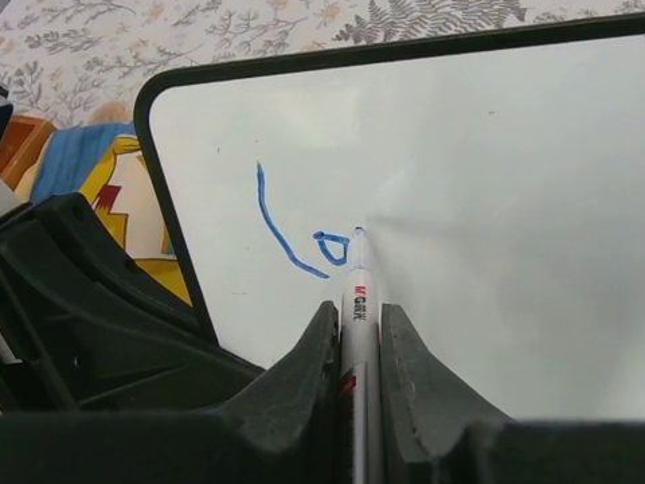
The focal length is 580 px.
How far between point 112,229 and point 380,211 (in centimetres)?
28.3

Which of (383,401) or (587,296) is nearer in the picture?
(383,401)

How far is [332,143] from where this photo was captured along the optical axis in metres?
0.201

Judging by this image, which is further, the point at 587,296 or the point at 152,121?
the point at 152,121

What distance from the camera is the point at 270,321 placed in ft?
0.809

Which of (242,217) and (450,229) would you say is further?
(242,217)

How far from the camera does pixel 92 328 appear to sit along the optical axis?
0.243 m

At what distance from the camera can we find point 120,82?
54.9cm

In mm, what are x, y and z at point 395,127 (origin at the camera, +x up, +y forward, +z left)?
(38, 191, -24)

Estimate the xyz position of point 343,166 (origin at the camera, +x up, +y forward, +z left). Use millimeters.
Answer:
(27, 204, -8)

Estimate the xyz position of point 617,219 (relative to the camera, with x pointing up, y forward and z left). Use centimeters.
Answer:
(0.7, 18.1, -9.6)

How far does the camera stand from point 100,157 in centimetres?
46.7

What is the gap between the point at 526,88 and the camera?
0.173m

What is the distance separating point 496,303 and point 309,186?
80mm

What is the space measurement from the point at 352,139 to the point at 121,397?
0.150m

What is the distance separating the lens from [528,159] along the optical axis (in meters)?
0.182

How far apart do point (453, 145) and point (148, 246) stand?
28.6cm

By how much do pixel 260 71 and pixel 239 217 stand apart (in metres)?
0.057

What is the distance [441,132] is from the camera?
18.7cm

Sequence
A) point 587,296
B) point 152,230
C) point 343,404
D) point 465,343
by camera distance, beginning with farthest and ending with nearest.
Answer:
point 152,230 → point 465,343 → point 587,296 → point 343,404

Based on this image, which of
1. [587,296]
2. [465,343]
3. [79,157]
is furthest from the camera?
[79,157]

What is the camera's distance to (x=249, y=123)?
8.20 inches

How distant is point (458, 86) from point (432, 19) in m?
0.319
